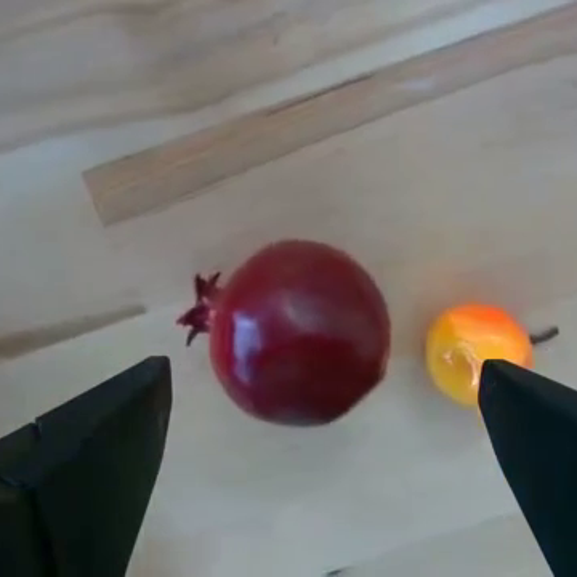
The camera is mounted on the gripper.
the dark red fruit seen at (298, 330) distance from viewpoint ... 4.7 inches
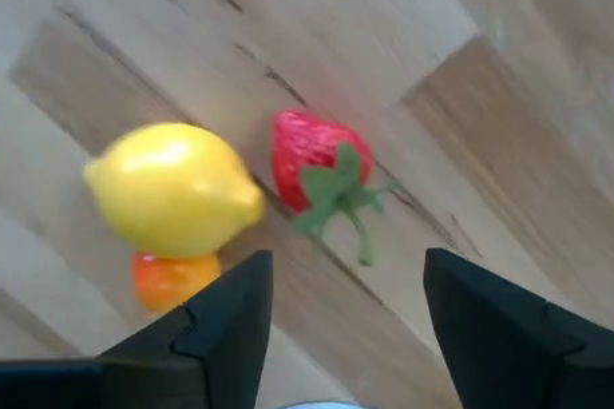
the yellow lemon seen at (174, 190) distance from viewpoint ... 5.0 inches
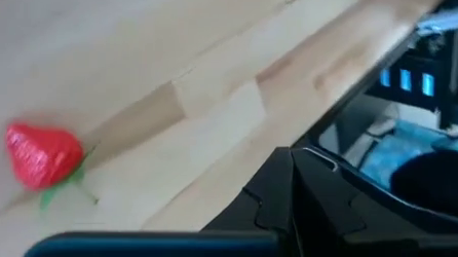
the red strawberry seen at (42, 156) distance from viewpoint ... 6.2 inches
